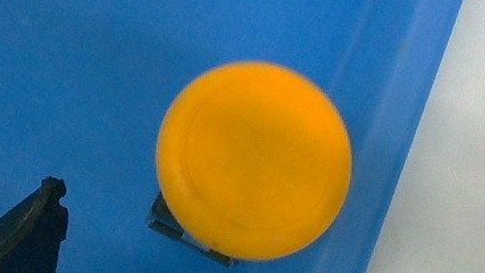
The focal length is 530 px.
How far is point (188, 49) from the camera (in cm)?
18.6
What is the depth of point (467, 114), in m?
0.195
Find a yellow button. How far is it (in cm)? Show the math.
Position in the image: (253, 159)
Opposite edges: (247, 260), (260, 63)
Size in the image = √((260 - 247)² + (260 - 63)²) = 197 px
Real size ≈ 3.8 cm
Depth = focal length × real size / size in the image = 530 × 3.8 / 197 = 10.2 cm
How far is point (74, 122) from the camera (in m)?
0.172
